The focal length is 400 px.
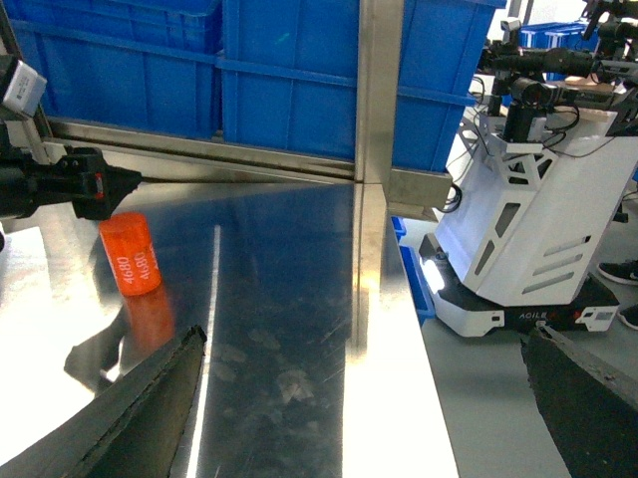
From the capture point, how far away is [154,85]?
789 mm

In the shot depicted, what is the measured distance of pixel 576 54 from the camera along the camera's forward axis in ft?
3.196

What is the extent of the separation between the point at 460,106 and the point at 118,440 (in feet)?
2.591

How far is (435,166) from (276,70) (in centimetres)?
35.9

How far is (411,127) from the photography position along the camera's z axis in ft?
2.530

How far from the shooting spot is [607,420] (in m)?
0.073

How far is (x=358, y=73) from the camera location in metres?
0.648

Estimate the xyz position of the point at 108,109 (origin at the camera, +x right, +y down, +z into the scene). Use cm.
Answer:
(-44.5, -28.6, 81.5)

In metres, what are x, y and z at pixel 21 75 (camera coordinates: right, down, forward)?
(-0.236, -0.135, 0.309)

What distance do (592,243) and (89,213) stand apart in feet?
4.895

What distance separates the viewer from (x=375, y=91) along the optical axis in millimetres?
655

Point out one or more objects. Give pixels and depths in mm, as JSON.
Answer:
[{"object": "capacitor", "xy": [133, 261], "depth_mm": 428}]

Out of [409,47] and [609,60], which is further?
[609,60]

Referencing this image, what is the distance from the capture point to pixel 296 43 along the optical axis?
699 millimetres

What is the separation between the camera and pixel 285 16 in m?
0.678

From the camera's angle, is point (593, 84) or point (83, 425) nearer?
point (83, 425)

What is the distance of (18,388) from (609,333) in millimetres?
1903

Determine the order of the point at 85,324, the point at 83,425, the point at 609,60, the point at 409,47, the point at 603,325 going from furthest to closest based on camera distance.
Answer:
1. the point at 603,325
2. the point at 609,60
3. the point at 409,47
4. the point at 85,324
5. the point at 83,425
